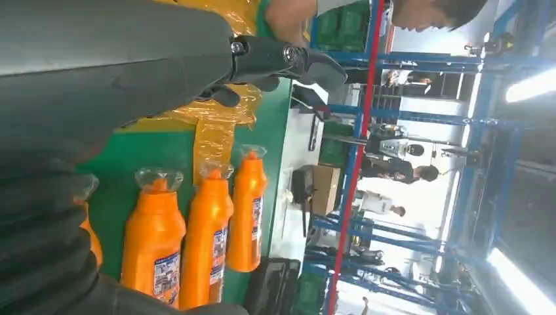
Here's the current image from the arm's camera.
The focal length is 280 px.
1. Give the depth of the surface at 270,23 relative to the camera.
640 mm.
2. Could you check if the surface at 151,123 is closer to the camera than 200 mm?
No.
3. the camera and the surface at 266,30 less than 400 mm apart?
No.
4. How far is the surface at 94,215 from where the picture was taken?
326 mm.
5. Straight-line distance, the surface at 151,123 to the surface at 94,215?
136 mm.
